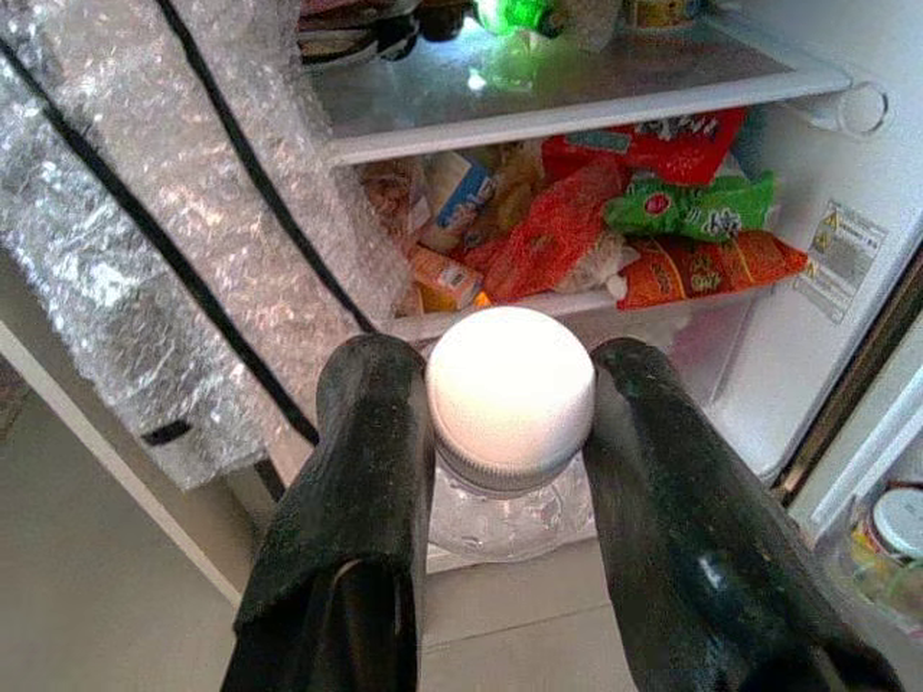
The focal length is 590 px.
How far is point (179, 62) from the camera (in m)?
0.29
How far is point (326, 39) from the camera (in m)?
0.66
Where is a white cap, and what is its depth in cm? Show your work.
Pixel: (509, 389)
Opposite edges: (497, 308), (531, 492)
Apparent size = √((531 − 497)² + (492 − 308)²) = 187 px
Actual size ≈ 2.9 cm
Distance from the camera = focal length × actual size ÷ apparent size = 590 × 2.9 ÷ 187 = 9.1 cm
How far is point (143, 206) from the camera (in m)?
0.30
